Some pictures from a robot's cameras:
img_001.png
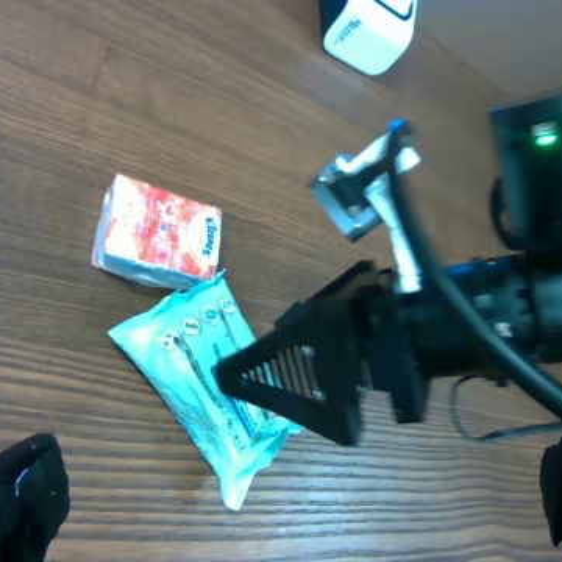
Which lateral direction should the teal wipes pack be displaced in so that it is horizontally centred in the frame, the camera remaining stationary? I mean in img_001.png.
right
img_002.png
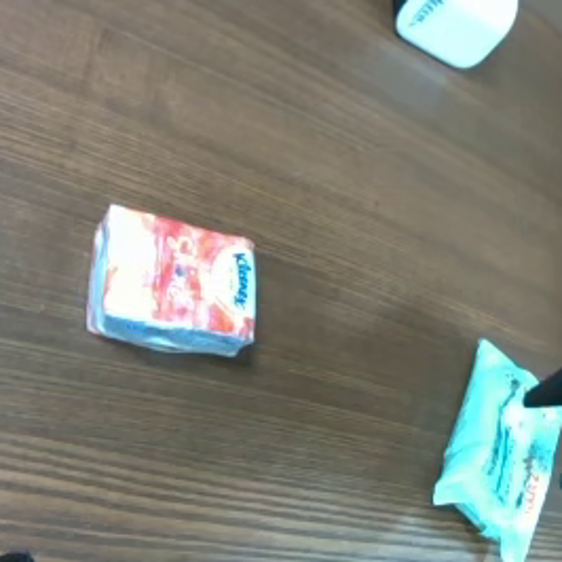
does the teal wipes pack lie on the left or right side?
right
